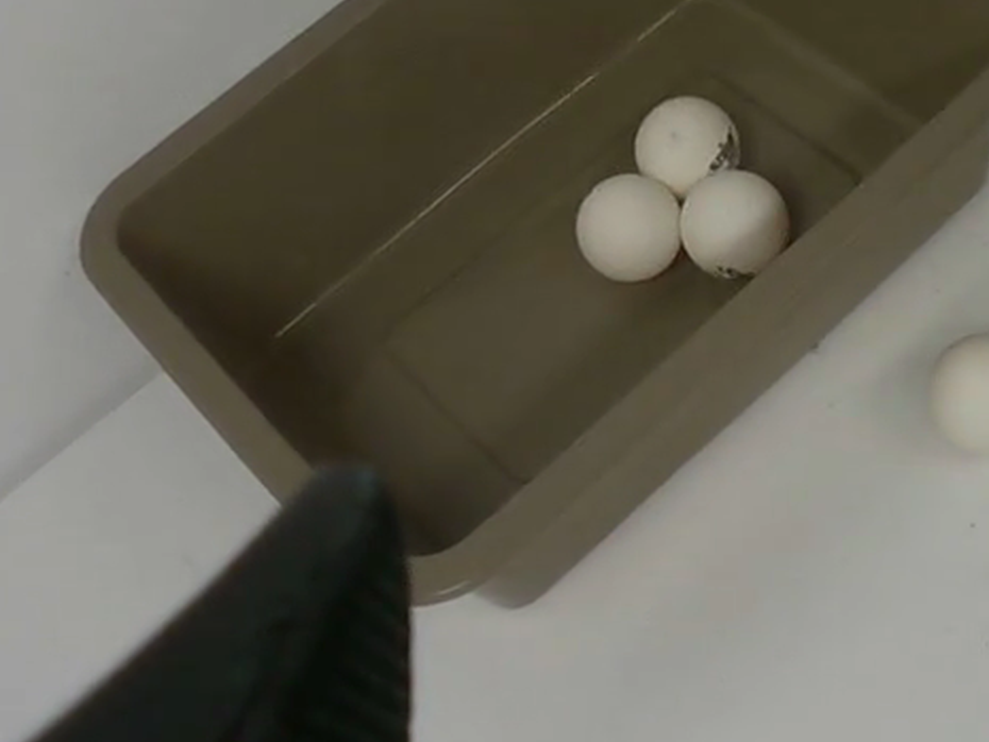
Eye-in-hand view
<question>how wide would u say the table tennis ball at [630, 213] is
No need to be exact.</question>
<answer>Approx. 4 centimeters.</answer>
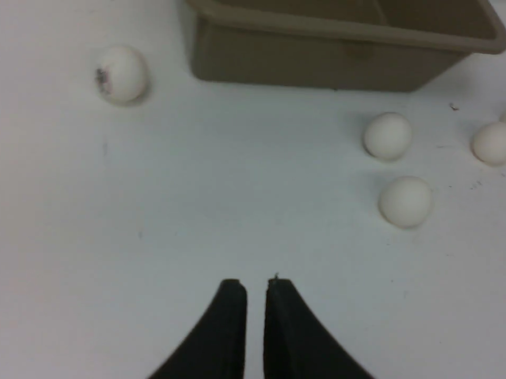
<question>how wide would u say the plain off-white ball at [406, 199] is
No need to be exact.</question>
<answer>Approx. 4 centimeters.</answer>
